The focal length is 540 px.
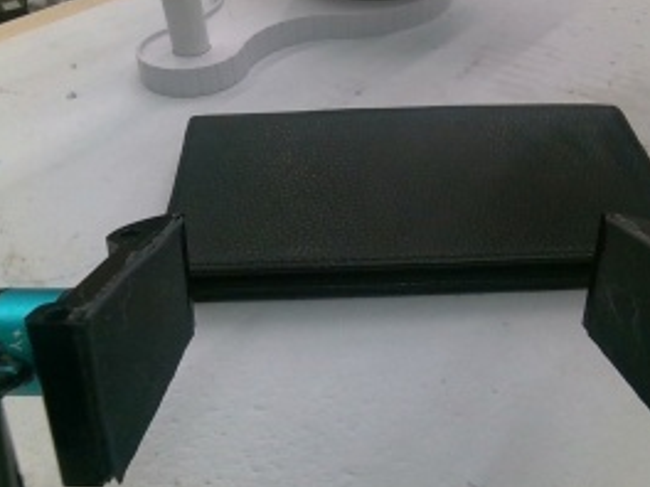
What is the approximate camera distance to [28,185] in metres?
0.233

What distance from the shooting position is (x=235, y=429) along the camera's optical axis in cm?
15.3

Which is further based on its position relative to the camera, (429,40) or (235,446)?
(429,40)

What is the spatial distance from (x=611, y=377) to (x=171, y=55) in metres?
0.256

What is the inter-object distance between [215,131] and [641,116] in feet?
0.685

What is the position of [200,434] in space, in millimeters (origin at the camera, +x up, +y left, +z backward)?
(-54, 35, -153)

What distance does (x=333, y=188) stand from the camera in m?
0.201

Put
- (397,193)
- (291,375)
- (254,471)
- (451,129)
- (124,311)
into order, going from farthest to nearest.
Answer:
(451,129)
(397,193)
(291,375)
(254,471)
(124,311)

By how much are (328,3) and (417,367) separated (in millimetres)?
253

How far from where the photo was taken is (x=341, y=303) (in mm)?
184

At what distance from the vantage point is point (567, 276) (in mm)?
179

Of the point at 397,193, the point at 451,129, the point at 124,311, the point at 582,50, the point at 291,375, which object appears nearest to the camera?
the point at 124,311

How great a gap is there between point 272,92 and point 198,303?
0.465 ft

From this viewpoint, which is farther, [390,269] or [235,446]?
[390,269]

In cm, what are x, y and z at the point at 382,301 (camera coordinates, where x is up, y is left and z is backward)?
(-2.0, -2.0, -18.4)

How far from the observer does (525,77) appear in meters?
0.291

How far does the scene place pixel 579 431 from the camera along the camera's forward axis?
0.491ft

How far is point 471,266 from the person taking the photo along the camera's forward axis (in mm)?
175

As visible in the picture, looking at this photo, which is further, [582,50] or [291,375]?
[582,50]

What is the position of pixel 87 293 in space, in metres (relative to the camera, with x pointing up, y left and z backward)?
(-0.007, 0.033, -0.076)

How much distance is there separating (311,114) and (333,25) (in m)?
0.116

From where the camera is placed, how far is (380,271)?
177 millimetres

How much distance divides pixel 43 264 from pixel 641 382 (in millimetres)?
194
